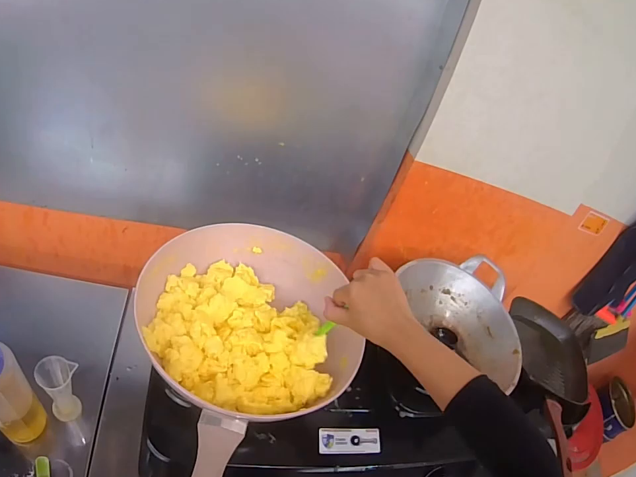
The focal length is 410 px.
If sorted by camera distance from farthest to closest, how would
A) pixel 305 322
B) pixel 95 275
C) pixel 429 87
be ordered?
1. pixel 95 275
2. pixel 429 87
3. pixel 305 322

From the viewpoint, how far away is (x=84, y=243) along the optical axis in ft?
2.649

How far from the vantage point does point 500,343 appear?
2.188 feet

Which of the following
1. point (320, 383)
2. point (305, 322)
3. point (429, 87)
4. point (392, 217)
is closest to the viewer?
point (320, 383)

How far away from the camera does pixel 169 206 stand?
0.800 metres

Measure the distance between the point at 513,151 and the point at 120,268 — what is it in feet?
2.888

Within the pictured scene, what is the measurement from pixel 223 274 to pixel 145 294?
133 mm

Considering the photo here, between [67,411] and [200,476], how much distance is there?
0.323 m

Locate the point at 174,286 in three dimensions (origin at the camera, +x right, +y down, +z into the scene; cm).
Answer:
(-20.2, 6.9, 55.0)

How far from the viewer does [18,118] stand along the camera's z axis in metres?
0.569

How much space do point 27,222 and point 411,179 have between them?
0.810 metres

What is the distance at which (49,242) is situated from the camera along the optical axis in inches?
31.27

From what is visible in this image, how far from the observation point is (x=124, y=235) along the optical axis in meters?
0.809

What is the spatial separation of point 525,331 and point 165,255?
773 mm

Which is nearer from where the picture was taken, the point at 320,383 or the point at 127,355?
the point at 320,383

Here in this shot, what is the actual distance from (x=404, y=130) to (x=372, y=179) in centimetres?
12.2

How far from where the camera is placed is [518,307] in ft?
2.748

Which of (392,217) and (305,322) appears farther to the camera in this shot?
(392,217)

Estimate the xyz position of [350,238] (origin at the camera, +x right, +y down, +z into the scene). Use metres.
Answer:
(0.070, 0.000, 0.889)

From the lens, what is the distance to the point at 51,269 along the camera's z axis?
85.6 centimetres

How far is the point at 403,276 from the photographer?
702 millimetres

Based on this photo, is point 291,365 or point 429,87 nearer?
point 291,365

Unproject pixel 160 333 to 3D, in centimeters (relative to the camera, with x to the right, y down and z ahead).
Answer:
(-19.6, 12.2, 48.0)
